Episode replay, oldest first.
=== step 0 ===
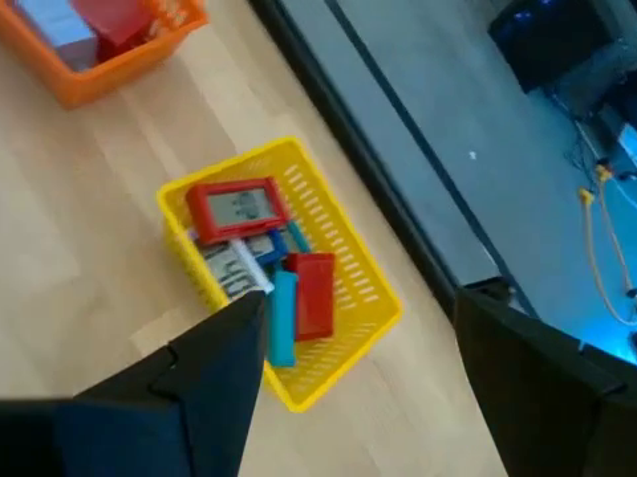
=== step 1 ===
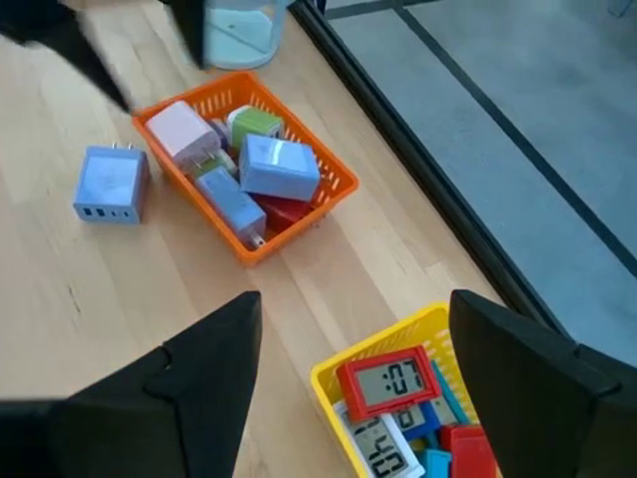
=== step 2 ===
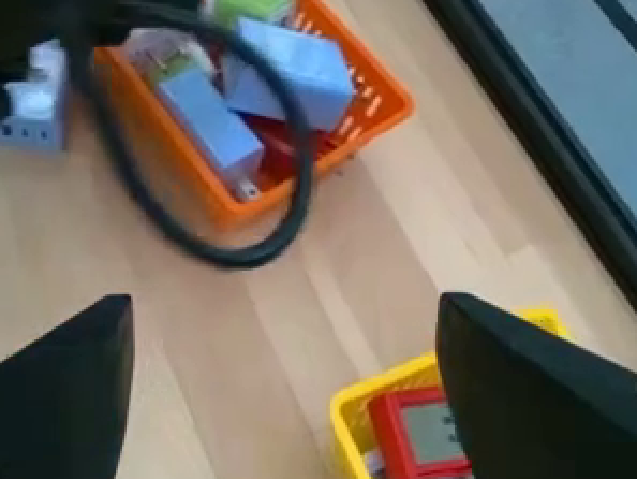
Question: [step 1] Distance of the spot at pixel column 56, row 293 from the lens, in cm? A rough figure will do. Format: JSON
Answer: {"result_cm": 31}

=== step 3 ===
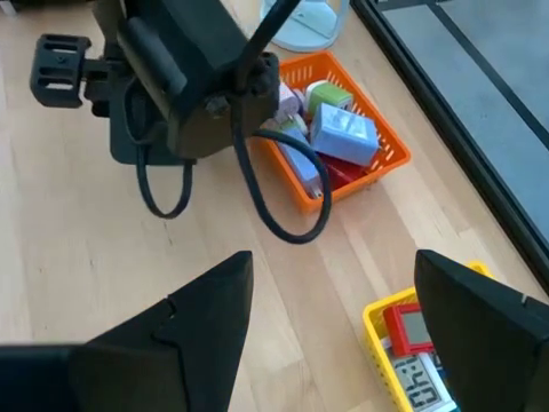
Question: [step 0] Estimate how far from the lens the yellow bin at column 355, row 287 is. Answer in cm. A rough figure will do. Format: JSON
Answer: {"result_cm": 33}

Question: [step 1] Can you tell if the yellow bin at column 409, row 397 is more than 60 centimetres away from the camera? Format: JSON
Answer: {"result": false}

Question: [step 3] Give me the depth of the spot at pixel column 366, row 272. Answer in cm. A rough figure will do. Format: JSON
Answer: {"result_cm": 34}

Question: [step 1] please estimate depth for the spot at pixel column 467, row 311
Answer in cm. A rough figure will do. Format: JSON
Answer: {"result_cm": 9}

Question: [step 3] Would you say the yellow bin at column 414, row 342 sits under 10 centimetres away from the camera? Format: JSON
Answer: {"result": false}

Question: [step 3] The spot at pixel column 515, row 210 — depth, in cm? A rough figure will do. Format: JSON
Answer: {"result_cm": 36}

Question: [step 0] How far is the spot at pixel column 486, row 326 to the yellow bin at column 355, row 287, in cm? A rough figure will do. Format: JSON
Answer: {"result_cm": 24}

